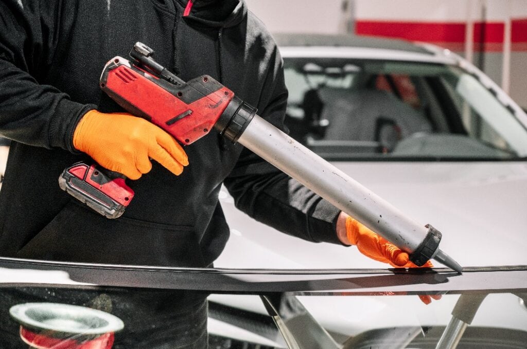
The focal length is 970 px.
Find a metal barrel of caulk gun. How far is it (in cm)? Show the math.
Position in the image: (342, 190)
Edges: (239, 123), (462, 270)
Span in the image = √((462 − 239)² + (270 − 123)²) = 267 px
Physical span ≈ 41.4 cm
Depth = focal length × physical span ÷ span in the image = 970 × 41.4 ÷ 267 = 150.4 cm
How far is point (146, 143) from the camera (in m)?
1.471
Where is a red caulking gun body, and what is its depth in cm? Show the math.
Position in the image: (259, 137)
Edges: (107, 68), (461, 270)
Span in the image = √((461 − 107)² + (270 − 68)²) = 408 px
Physical span ≈ 62.9 cm
Depth = focal length × physical span ÷ span in the image = 970 × 62.9 ÷ 408 = 149.5 cm
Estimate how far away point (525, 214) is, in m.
2.189
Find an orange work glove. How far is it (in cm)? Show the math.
Position in the image: (127, 144)
Edges: (75, 129), (188, 160)
Span in the image = √((188 − 75)² + (160 − 129)²) = 117 px
Physical span ≈ 17.8 cm
Depth = focal length × physical span ÷ span in the image = 970 × 17.8 ÷ 117 = 147.6 cm
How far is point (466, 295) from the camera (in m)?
1.410
